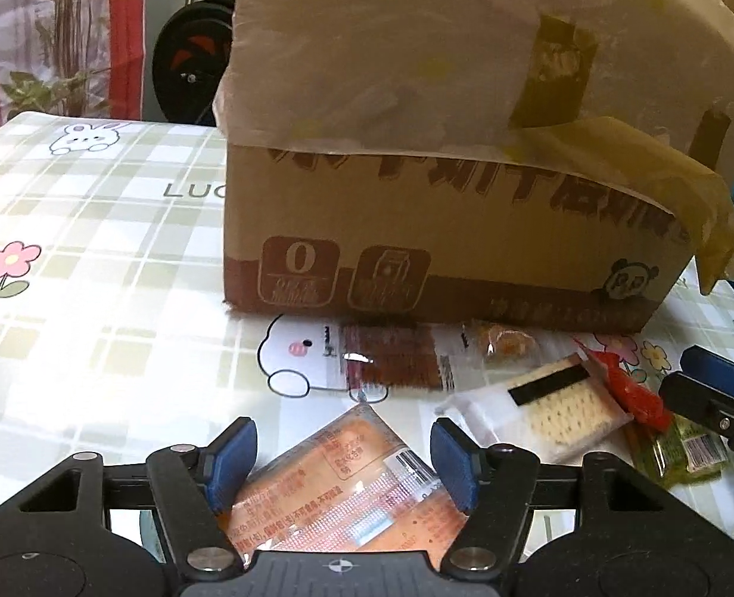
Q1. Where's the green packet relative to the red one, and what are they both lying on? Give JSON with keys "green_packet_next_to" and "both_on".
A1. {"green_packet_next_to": "red packet", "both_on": "tablecloth"}

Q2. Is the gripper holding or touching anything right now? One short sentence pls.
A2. An orange-brown packet in a clear wrapper is between the gripper's fingers, but it's not clear whether they're touching it.

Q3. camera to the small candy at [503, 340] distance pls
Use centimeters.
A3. About 23.6 cm.

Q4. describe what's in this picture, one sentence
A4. A black gripper with blue finger pads is over a table with a checked, cartoon-print tablecloth, where several small packaged snacks lie in front of a brown cardboard box with tape on its flaps.

